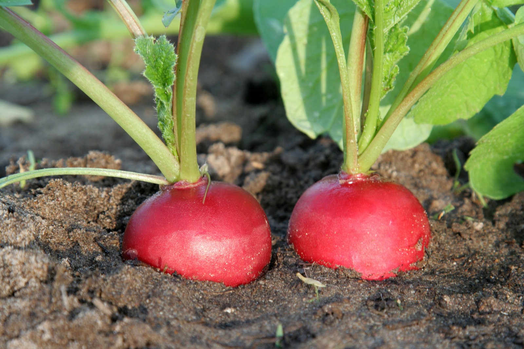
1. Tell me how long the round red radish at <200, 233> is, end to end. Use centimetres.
Approx. 3.3 cm
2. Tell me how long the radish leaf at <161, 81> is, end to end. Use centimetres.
Approx. 2.6 cm
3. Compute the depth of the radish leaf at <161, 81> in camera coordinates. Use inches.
Approx. 6.3 in
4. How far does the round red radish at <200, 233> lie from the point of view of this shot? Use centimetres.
Approx. 16.4 cm
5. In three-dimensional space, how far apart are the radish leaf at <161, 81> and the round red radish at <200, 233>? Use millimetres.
Approx. 35 mm
